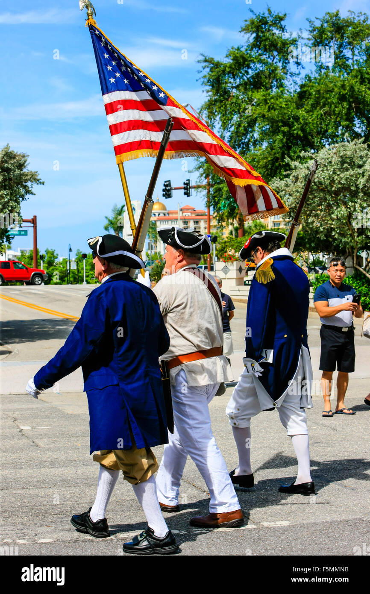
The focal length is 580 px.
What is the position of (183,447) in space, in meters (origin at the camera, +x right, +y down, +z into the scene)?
(-0.01, 1.06, 4.10)

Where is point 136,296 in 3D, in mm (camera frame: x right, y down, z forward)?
(-296, -4, 3520)

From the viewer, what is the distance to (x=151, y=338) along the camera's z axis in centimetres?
356

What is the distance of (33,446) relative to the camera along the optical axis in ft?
19.7

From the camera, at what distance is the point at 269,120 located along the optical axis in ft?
85.9

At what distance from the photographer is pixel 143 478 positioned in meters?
3.43

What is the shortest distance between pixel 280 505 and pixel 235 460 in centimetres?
116

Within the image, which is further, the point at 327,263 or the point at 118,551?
the point at 327,263

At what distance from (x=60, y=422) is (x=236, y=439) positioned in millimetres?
3226

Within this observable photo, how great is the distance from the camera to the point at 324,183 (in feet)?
73.4

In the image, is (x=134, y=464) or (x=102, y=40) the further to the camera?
(x=102, y=40)

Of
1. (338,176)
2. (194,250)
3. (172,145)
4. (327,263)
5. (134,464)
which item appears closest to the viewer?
(134,464)

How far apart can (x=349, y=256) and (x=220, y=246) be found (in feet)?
71.5

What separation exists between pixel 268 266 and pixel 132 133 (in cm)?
186

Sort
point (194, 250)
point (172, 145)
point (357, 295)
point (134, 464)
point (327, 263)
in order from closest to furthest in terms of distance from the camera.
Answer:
point (134, 464)
point (194, 250)
point (172, 145)
point (357, 295)
point (327, 263)

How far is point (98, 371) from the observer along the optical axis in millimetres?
3496

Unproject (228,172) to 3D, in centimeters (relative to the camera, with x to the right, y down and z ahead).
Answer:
(36, -103, 483)

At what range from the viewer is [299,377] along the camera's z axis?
15.3ft

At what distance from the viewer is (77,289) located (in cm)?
3897

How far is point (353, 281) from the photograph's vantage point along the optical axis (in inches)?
885

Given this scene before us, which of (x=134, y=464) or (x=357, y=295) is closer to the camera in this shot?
(x=134, y=464)

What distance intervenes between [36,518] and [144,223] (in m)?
2.16

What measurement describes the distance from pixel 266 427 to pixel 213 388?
2.95 m
